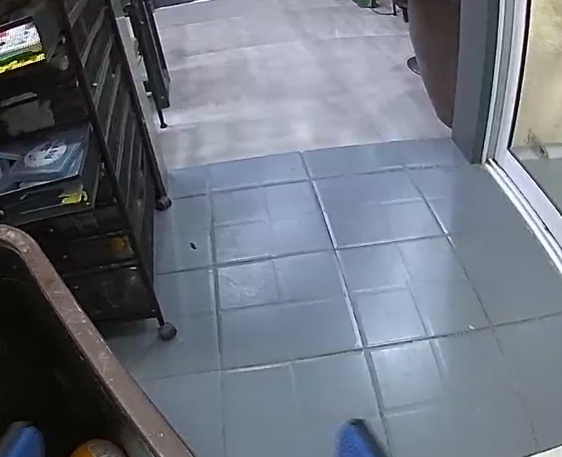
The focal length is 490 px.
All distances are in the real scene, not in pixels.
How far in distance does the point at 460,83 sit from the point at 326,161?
1.648ft

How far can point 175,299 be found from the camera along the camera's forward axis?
3.635 feet

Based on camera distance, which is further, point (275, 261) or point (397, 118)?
point (397, 118)

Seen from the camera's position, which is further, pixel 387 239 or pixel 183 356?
pixel 387 239

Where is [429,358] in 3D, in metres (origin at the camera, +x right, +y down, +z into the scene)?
(0.312, 0.253, 0.943)

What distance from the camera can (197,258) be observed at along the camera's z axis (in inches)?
47.80

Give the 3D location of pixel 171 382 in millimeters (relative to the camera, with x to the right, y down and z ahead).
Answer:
(-220, 311, 930)

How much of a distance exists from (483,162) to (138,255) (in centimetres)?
110.4

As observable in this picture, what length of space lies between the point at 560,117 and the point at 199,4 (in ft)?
10.682

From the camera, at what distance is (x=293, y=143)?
183.3cm

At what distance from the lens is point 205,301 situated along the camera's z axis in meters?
1.099

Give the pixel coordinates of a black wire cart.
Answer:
(31, 110)

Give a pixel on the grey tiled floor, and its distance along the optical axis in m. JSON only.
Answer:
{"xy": [347, 285], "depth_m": 1.111}

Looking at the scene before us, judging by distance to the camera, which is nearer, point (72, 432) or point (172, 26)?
point (72, 432)

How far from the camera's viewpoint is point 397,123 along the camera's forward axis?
191.5 centimetres

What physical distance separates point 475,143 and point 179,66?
1793 mm

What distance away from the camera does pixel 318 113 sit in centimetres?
201.6

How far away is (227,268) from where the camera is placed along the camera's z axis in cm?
117.8

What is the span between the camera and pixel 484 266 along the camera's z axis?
1125 millimetres
